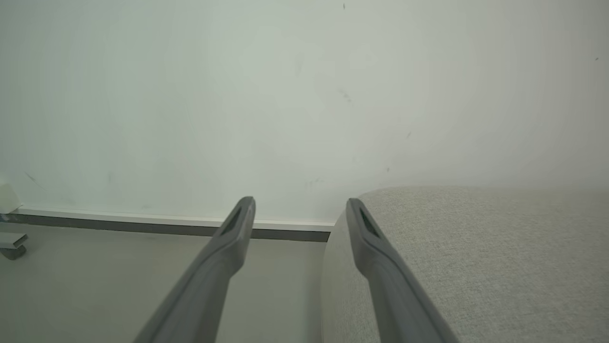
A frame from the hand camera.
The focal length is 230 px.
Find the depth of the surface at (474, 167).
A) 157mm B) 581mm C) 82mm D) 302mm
B) 581mm
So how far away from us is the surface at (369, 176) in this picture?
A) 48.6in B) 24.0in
B) 24.0in
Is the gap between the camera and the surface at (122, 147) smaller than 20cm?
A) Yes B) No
B) No
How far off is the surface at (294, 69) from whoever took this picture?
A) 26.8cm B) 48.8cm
B) 48.8cm
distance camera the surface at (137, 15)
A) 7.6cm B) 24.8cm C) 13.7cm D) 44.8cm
D) 44.8cm
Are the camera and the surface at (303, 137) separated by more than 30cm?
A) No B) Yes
B) Yes
